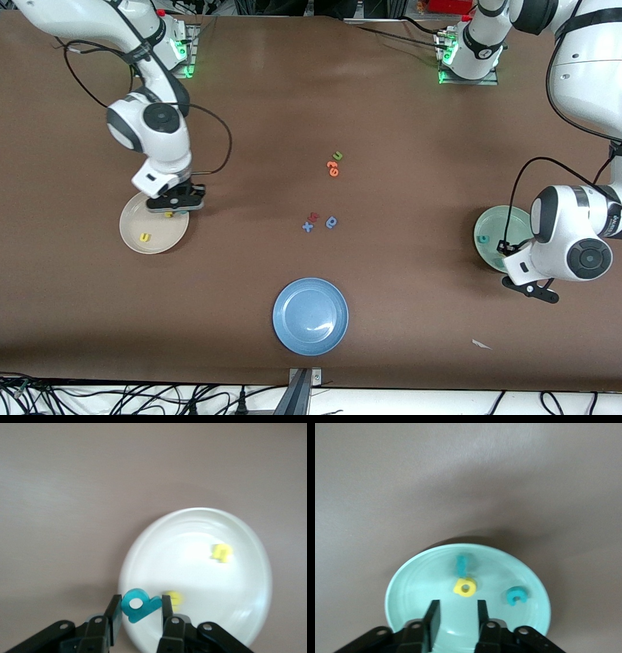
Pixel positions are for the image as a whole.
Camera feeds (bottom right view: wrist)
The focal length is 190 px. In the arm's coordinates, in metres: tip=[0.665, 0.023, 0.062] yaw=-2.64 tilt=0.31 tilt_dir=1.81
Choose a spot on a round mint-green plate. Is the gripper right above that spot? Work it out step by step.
Round mint-green plate: at (392, 591)
Going straight down, the gripper lands at: (465, 572)
Offset right in the image ≈ -0.086 m
Offset up in the image ≈ -0.018 m
Image right, in the arm's axes = (cos(yaw), sin(yaw)) = (cos(-2.64), sin(-2.64)) = (-0.877, -0.481)
Image up, in the arm's axes = (-sin(yaw), cos(yaw)) = (0.481, -0.877)
Move = offset right × image right + offset up × image up = -0.086 × (-0.877, -0.481) + (-0.018) × (0.481, -0.877) = (0.067, 0.057) m
New position = tip + move = (0.665, 0.023) + (0.067, 0.057) = (0.732, 0.080) m
Distance to move = √(0.067² + 0.057²) = 0.088 m
Lined up (within 0.02 m)? 0.088 ≥ 0.02, so no
